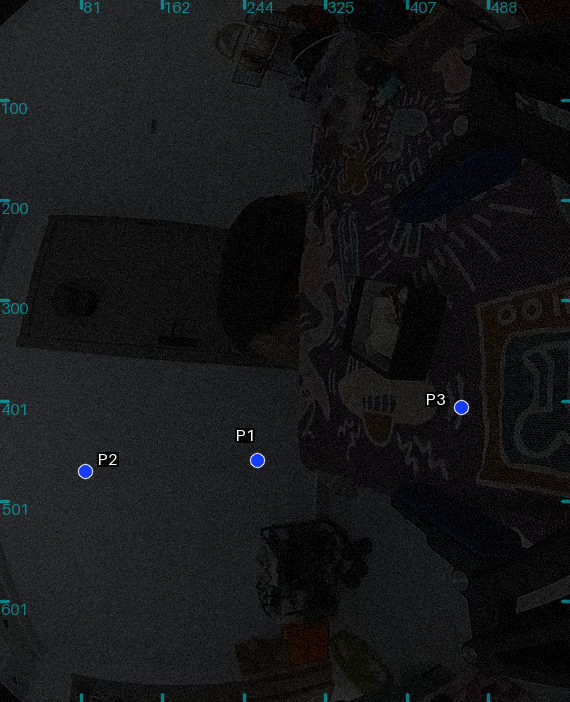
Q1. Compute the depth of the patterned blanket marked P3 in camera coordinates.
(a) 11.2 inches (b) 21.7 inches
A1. (a)

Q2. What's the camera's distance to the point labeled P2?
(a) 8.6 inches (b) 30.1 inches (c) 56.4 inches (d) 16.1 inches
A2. (c)

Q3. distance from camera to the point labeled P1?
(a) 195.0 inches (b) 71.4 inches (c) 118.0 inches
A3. (b)

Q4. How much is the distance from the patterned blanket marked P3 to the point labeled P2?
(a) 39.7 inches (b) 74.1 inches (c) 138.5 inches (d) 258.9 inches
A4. (b)

